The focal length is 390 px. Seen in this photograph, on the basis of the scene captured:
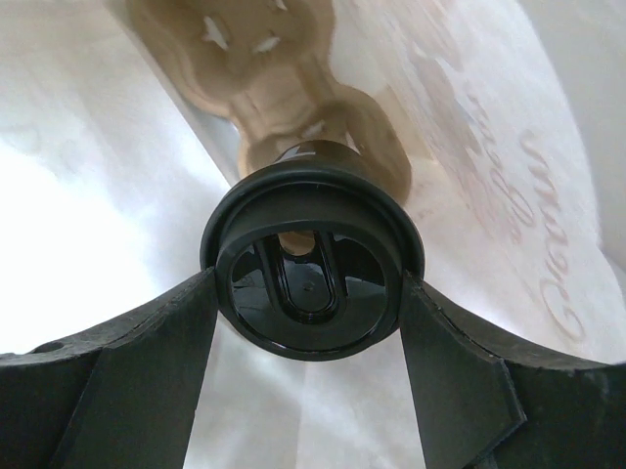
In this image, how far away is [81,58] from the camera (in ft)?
0.788

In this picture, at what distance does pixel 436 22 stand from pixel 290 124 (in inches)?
3.78

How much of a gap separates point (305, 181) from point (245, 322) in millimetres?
62

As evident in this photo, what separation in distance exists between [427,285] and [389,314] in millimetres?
29

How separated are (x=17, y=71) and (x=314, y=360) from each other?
24.4 cm

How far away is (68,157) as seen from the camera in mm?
247

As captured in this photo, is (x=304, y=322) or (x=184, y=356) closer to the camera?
(x=184, y=356)

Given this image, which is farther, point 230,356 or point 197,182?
point 230,356

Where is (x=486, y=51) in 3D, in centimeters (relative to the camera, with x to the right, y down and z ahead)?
(8.2, -9.0, 18.9)

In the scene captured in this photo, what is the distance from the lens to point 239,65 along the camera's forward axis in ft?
0.712

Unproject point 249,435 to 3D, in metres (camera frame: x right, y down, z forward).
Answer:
(-0.063, 0.180, 0.339)

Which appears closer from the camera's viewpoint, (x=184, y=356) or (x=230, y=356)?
(x=184, y=356)

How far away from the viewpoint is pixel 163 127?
0.874 ft

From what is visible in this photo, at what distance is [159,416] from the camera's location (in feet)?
0.314

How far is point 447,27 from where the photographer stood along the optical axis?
197mm

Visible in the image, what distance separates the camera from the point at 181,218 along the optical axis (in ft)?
0.926

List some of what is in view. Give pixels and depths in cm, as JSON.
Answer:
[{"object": "brown pulp tray", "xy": [265, 60], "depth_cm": 21.5}, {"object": "black lid", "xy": [313, 196], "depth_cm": 13.6}]

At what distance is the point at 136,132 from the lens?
26.0 cm
